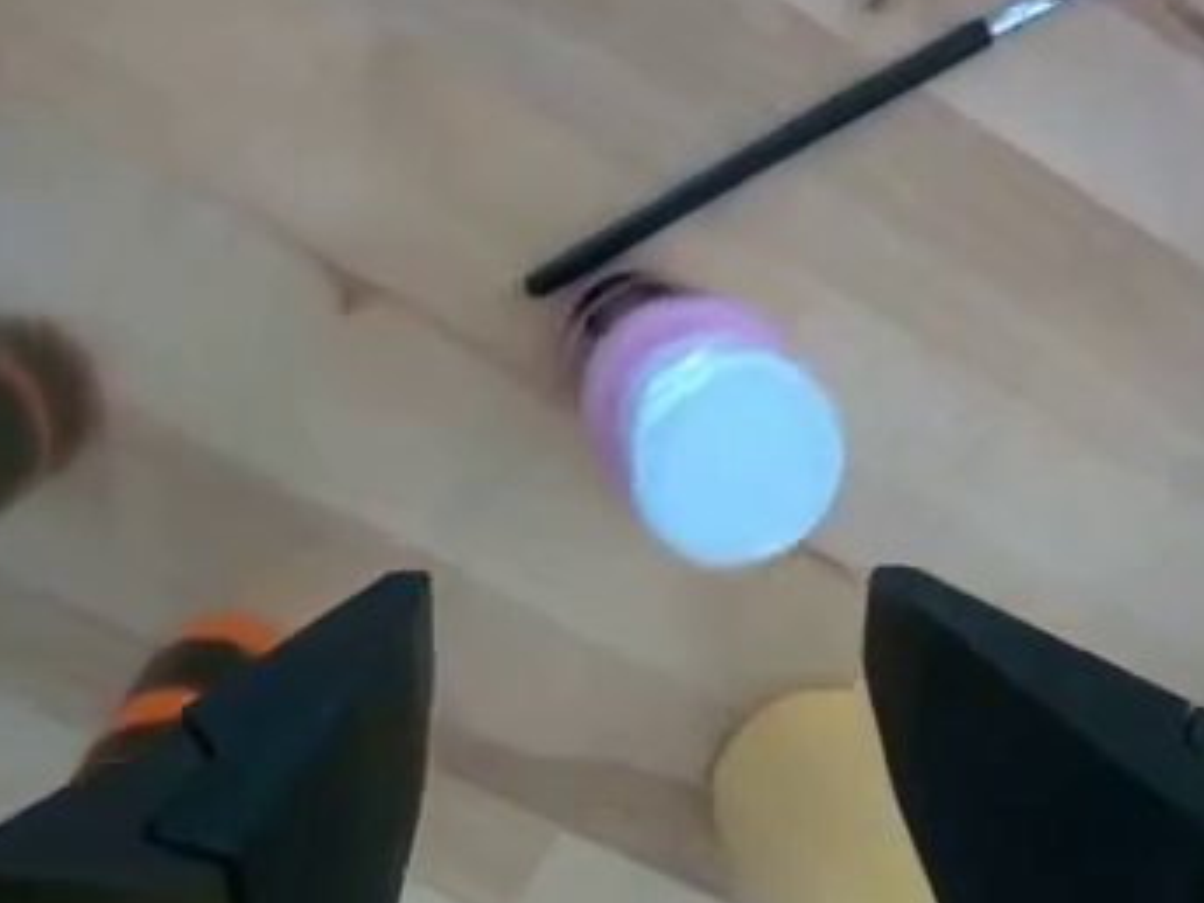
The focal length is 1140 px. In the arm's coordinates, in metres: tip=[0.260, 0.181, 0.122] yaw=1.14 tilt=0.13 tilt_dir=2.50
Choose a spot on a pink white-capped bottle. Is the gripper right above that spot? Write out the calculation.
Pink white-capped bottle: at (722, 449)
Where the gripper would land: (646, 523)
Gap right in the image ~ 0.009 m
Gap up in the image ~ 0.009 m
Image right, in the arm's axes = (cos(yaw), sin(yaw)) = (cos(1.14), sin(1.14)) = (0.418, 0.909)
Image up, in the arm's axes = (-sin(yaw), cos(yaw)) = (-0.909, 0.418)
Move = gap right * image right + gap up * image up = 0.009 * (0.418, 0.909) + 0.009 * (-0.909, 0.418) = (-0.004, 0.012) m
Target = tip + move = (0.260, 0.181) + (-0.004, 0.012) = (0.256, 0.193) m
Length of the move = sqrt((-0.004)**2 + 0.012**2) = 0.013 m
Lined up (within 0.02 m)? 0.013 < 0.02, so yes
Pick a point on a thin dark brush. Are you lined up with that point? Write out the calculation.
Thin dark brush: at (834, 110)
Where the gripper would land: (646, 523)
Gap right in the image ~ 0.046 m
Gap up in the image ~ 0.053 m
Image right, in the arm's axes = (cos(yaw), sin(yaw)) = (cos(1.14), sin(1.14)) = (0.418, 0.909)
Image up, in the arm's axes = (-sin(yaw), cos(yaw)) = (-0.909, 0.418)
Move = gap right * image right + gap up * image up = 0.046 * (0.418, 0.909) + 0.053 * (-0.909, 0.418) = (-0.029, 0.064) m
Target = tip + move = (0.260, 0.181) + (-0.029, 0.064) = (0.231, 0.245) m
Length of the move = sqrt((-0.029)**2 + 0.064**2) = 0.070 m
Lined up (within 0.02 m)? 0.070 >= 0.02, so no
